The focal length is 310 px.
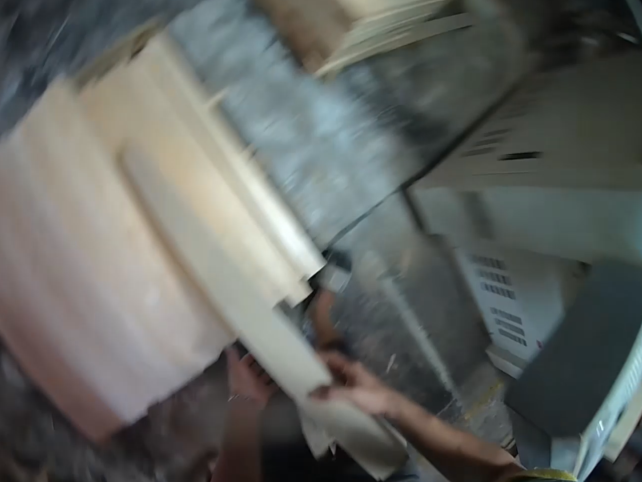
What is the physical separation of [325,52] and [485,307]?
3.822 feet

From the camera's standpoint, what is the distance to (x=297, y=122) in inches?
40.29

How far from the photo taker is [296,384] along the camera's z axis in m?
0.418

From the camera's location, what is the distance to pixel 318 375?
1.420ft

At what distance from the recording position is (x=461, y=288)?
1258 millimetres

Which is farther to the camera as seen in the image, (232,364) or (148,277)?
(148,277)

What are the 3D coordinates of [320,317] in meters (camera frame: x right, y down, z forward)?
(0.000, 0.247, 0.978)

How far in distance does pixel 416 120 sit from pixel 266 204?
2.412ft

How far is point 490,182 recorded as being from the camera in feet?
2.612

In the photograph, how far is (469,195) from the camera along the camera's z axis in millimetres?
827

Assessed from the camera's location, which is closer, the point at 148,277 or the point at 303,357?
the point at 303,357

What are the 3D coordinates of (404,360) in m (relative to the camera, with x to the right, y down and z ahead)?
(0.403, 0.566, 1.357)

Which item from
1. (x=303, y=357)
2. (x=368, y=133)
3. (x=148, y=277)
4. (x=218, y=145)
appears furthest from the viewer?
(x=368, y=133)

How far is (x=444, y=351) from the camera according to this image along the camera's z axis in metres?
1.359

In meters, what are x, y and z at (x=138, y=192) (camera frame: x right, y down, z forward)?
(-0.431, -0.115, 0.637)

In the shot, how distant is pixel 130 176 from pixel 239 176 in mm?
291

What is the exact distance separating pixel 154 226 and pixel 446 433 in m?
0.709

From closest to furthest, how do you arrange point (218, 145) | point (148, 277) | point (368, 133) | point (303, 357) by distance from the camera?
point (303, 357) < point (148, 277) < point (218, 145) < point (368, 133)

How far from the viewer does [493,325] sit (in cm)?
120.1

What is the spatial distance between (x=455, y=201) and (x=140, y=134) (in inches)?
36.30

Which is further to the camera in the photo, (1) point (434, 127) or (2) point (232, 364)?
(1) point (434, 127)

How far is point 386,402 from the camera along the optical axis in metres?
0.387

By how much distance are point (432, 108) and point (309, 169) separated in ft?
2.017
